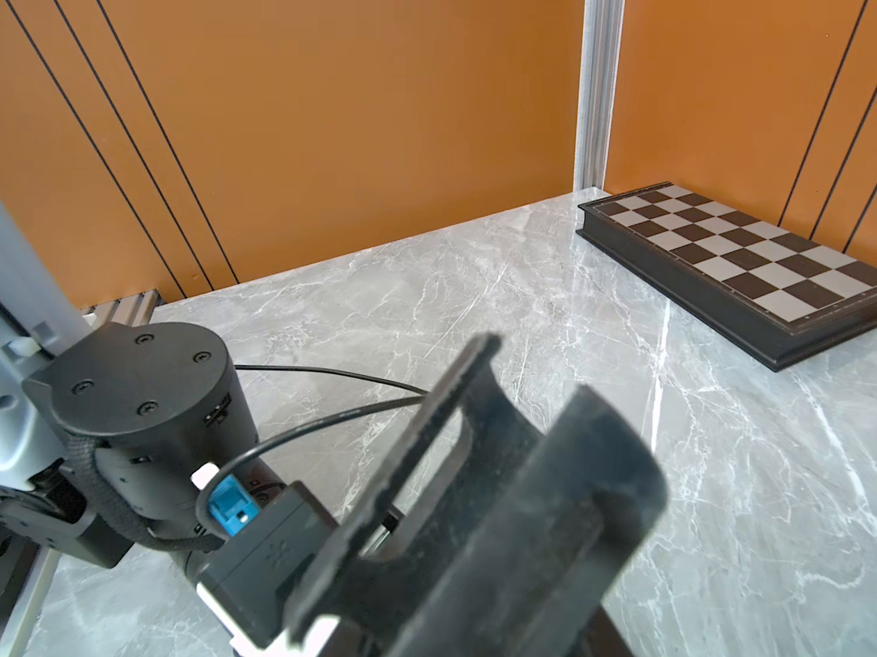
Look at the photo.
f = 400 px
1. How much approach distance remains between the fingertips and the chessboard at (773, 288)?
Roughly 29.7 centimetres
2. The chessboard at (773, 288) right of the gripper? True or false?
True
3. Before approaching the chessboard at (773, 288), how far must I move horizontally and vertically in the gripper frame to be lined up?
27.8 centimetres to the right, 3.4 centimetres down
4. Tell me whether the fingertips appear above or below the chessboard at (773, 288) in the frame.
Below
